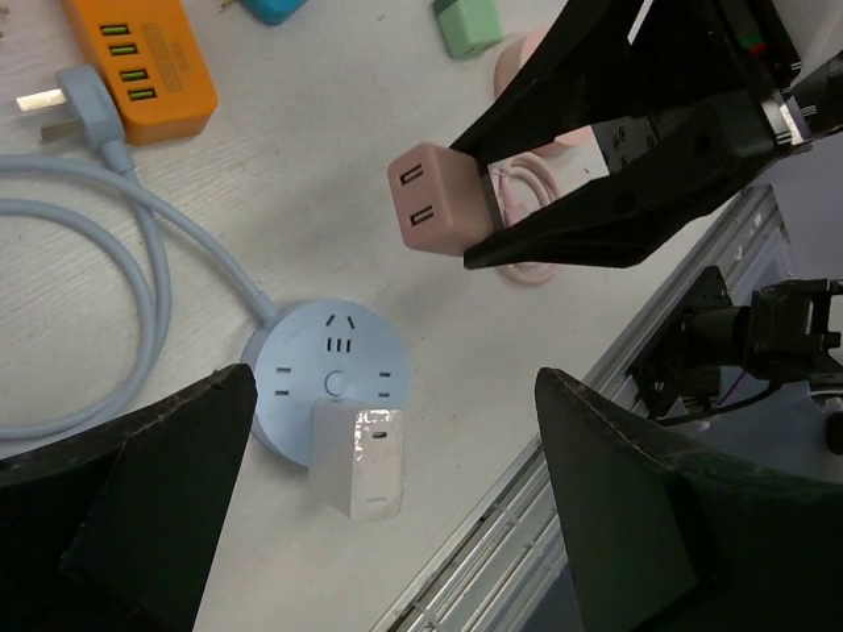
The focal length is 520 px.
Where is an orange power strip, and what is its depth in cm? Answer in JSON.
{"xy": [141, 46], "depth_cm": 25.3}
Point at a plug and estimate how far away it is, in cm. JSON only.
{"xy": [435, 181], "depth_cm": 20.4}
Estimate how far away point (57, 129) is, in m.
0.243
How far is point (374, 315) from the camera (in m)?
0.323
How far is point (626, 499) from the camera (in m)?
0.086
